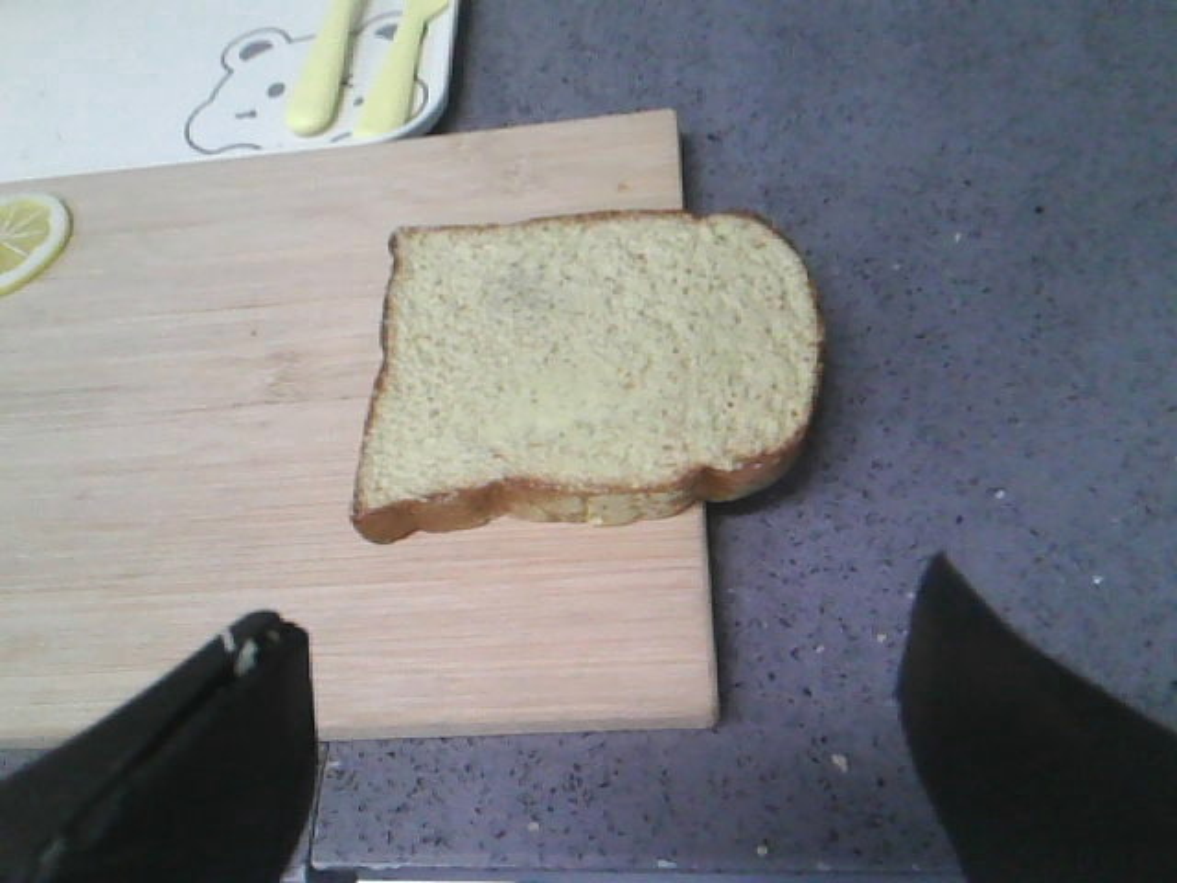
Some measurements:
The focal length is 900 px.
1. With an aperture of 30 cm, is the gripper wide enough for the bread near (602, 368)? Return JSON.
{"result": true}
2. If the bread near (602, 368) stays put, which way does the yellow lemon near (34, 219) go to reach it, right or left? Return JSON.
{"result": "right"}
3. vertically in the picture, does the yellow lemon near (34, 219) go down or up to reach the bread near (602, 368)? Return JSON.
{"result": "down"}
